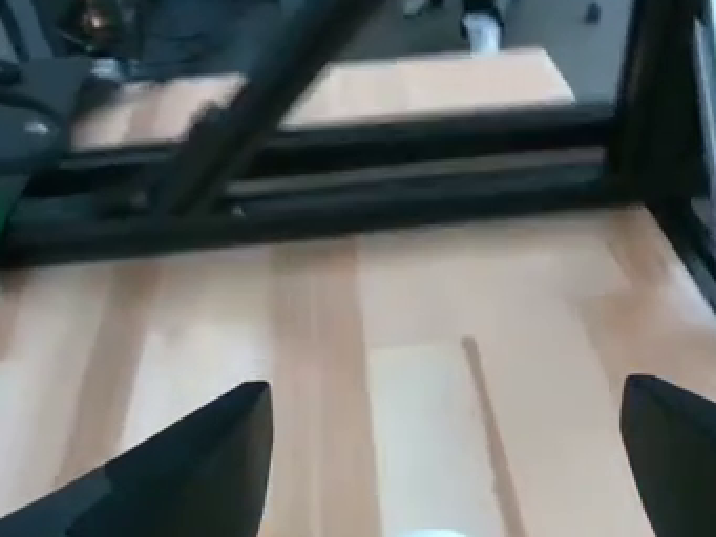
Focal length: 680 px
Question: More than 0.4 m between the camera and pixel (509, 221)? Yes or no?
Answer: no

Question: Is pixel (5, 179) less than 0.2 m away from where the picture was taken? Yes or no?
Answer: no

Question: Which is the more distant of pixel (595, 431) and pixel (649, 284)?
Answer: pixel (649, 284)

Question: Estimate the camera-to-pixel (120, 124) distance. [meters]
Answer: ~0.428 m

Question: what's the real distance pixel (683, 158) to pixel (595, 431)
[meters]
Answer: ~0.152 m

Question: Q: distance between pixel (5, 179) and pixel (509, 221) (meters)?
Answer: ~0.245 m

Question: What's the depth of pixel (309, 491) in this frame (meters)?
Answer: ~0.222 m

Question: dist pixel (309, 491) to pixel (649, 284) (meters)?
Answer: ~0.169 m

